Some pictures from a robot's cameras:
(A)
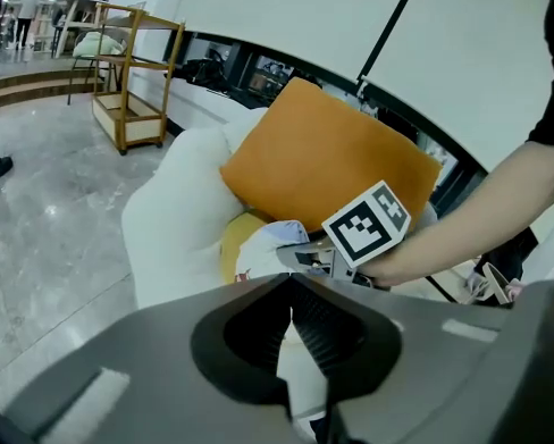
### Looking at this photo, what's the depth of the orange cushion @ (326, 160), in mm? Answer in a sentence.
The orange cushion @ (326, 160) has a depth from the camera of 375 mm.

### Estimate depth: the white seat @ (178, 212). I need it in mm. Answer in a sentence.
The camera depth at the white seat @ (178, 212) is 361 mm.

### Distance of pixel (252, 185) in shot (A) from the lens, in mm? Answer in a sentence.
From the lens, pixel (252, 185) in shot (A) is about 422 mm away.

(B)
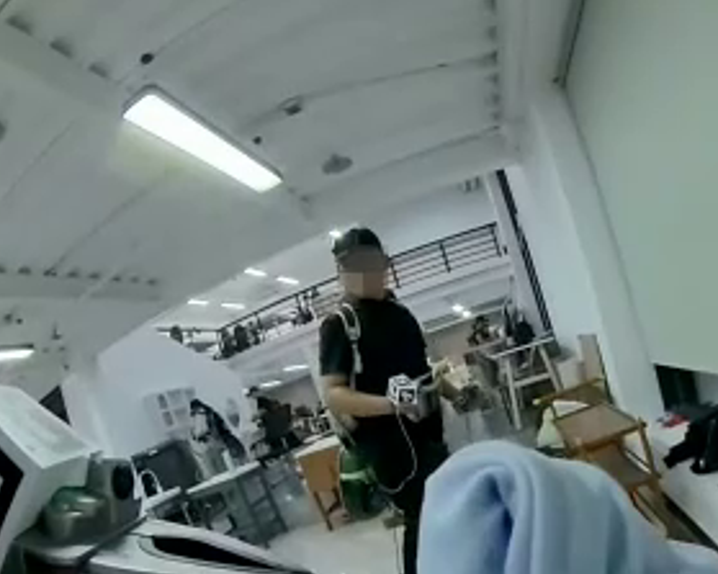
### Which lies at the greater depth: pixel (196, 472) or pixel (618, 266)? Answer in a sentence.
Checking pixel (196, 472) against pixel (618, 266), the farther from the camera turns out to be pixel (196, 472).

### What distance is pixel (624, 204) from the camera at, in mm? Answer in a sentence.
Pixel (624, 204) lies at roughly 1721 mm from the camera.

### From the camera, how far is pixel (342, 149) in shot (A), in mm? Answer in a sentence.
The picture puts pixel (342, 149) in shot (A) at a depth of 366 mm.

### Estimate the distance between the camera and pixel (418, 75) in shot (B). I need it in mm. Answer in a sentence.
Pixel (418, 75) in shot (B) appears at a camera distance of 2610 mm.

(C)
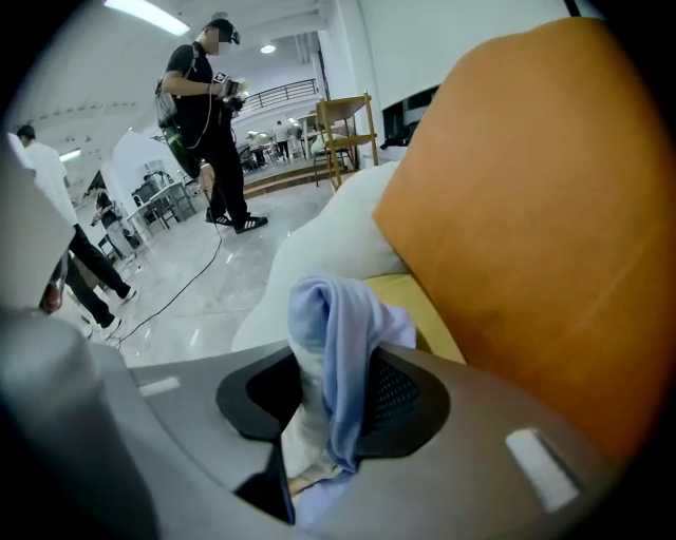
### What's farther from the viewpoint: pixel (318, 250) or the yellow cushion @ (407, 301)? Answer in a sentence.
Checking pixel (318, 250) against the yellow cushion @ (407, 301), the farther from the camera turns out to be pixel (318, 250).

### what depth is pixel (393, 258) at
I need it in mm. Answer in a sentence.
In camera coordinates, pixel (393, 258) has a depth of 275 mm.

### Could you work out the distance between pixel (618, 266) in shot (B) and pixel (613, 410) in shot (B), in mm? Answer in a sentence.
The straight-line distance between pixel (618, 266) in shot (B) and pixel (613, 410) in shot (B) is 963 mm.

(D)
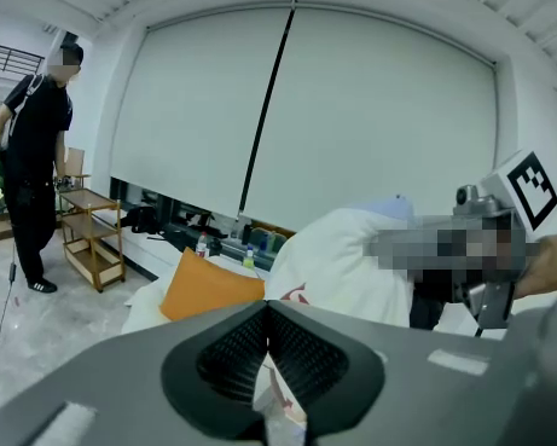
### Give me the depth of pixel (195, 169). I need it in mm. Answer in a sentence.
Pixel (195, 169) lies at roughly 1322 mm from the camera.

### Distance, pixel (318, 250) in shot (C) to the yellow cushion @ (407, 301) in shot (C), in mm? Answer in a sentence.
The actual distance between pixel (318, 250) in shot (C) and the yellow cushion @ (407, 301) in shot (C) is close to 182 mm.

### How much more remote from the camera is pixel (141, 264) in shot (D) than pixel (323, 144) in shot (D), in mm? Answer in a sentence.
Pixel (141, 264) in shot (D) is farther from the camera than pixel (323, 144) in shot (D) by 294 mm.

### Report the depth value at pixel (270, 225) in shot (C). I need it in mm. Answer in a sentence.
In camera coordinates, pixel (270, 225) in shot (C) has a depth of 1152 mm.

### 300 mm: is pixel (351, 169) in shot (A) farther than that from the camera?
yes

